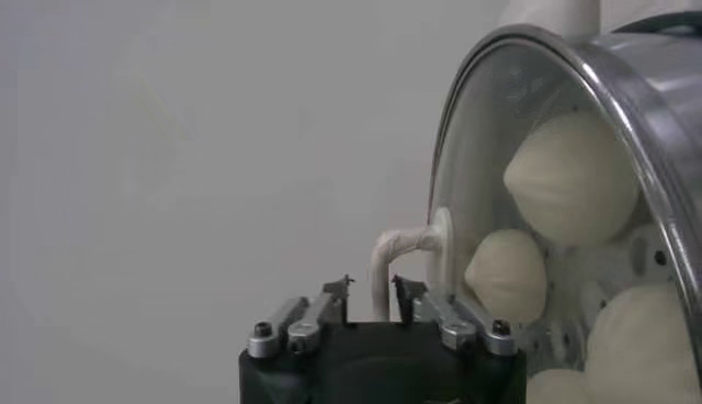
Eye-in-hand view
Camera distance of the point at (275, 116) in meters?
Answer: It's 0.50 m away.
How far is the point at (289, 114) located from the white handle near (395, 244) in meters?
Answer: It comes to 0.33 m.
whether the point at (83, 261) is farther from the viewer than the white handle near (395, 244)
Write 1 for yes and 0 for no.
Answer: 1
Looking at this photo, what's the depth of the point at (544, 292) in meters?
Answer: The depth is 0.26 m.
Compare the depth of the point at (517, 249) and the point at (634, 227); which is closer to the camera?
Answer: The point at (634, 227).
